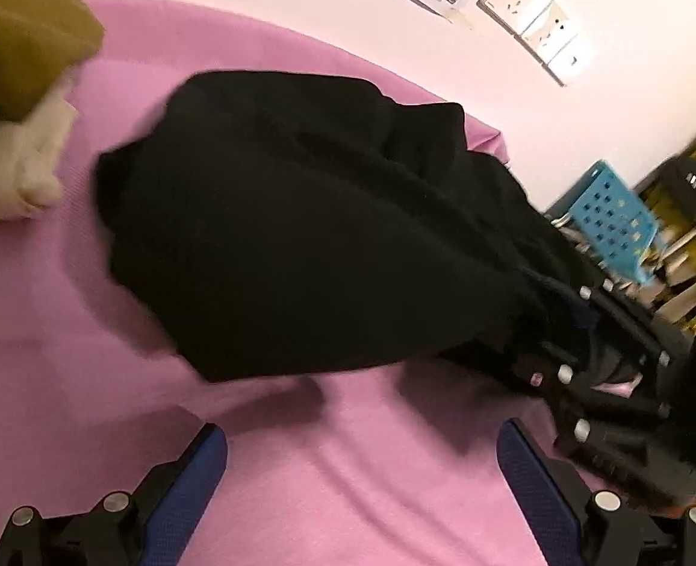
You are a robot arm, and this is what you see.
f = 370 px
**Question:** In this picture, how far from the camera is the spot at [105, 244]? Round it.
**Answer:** About 5in

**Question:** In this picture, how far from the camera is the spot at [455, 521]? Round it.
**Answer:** About 5in

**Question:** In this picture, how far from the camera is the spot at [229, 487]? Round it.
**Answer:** About 4in

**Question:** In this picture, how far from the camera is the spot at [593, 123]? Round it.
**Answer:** About 22in

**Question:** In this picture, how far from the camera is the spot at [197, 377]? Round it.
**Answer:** About 5in

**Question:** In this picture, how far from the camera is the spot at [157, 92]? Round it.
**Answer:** About 8in

